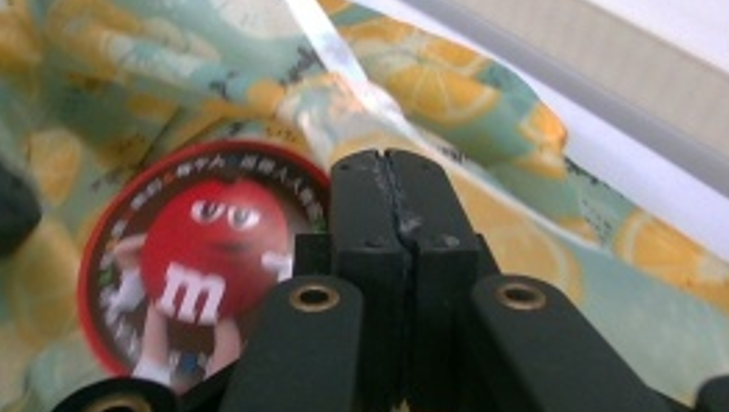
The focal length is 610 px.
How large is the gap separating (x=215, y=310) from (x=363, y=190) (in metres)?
0.05

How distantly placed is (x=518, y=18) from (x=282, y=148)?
140 millimetres

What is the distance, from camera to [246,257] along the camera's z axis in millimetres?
129

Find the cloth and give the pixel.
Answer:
(176, 29)

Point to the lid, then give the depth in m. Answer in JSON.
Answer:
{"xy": [204, 254], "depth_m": 0.130}

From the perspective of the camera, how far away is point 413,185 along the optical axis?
0.10m

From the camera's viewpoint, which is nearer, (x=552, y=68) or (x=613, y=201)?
(x=613, y=201)

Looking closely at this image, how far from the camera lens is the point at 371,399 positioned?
0.09m

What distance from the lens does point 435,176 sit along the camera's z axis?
0.10 meters

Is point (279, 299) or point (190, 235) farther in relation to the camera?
point (190, 235)

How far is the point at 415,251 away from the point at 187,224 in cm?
6.9

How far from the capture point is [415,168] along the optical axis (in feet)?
0.35

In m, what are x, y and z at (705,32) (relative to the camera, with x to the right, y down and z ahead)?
(0.135, -0.069, 0.241)

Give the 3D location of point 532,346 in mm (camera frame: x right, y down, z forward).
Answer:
(18, 15, 67)

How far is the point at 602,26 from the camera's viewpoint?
210mm

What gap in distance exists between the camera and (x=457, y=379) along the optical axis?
83 mm

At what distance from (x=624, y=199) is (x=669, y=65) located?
0.05m

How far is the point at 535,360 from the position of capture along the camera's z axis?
0.212 feet

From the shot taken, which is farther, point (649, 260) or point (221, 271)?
point (649, 260)
